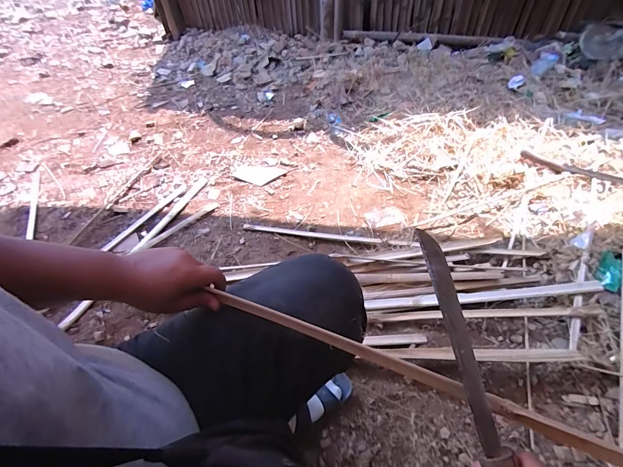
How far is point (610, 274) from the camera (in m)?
0.858
